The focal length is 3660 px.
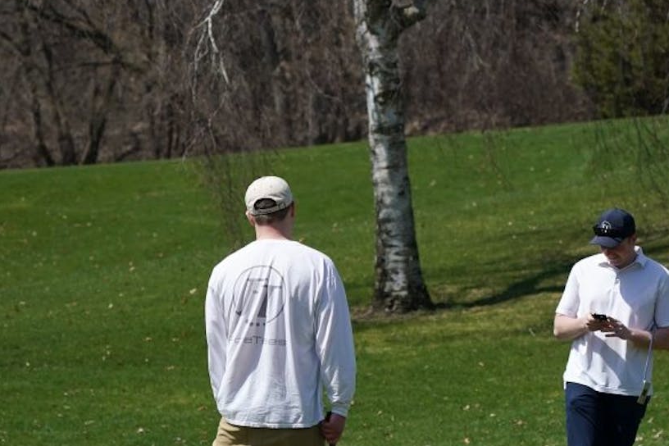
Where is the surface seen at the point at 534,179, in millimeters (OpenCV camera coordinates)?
(4255, -935, 78080)

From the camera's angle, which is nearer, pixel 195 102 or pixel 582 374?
pixel 582 374

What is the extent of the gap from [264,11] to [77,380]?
5605 mm

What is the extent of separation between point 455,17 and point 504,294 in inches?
285

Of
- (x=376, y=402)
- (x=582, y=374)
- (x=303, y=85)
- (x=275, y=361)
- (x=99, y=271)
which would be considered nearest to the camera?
(x=275, y=361)

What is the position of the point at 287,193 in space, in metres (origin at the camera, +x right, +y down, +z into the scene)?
(-0.19, -0.12, 14.82)

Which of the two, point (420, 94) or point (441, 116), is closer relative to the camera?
point (420, 94)

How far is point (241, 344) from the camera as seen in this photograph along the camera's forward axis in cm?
1448

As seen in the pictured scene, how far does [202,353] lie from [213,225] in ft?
80.2

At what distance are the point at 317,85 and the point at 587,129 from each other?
2690 centimetres

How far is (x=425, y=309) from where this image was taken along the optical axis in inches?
2144

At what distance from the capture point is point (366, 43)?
165 feet

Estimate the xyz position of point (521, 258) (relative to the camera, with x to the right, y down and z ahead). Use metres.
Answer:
(3.17, 0.60, 62.02)

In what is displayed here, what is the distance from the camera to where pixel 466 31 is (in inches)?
1982

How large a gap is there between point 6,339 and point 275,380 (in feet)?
141

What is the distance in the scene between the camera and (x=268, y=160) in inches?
2002

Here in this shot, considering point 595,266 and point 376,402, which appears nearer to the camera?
point 595,266

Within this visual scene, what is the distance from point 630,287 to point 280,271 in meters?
5.99

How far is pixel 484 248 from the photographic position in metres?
64.9

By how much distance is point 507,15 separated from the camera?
5124 centimetres

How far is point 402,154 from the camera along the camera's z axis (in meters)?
51.7

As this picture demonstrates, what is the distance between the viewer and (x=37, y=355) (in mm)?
54049

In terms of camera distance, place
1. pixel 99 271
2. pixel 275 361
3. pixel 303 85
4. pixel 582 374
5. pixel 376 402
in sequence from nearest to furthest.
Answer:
pixel 275 361, pixel 582 374, pixel 376 402, pixel 303 85, pixel 99 271
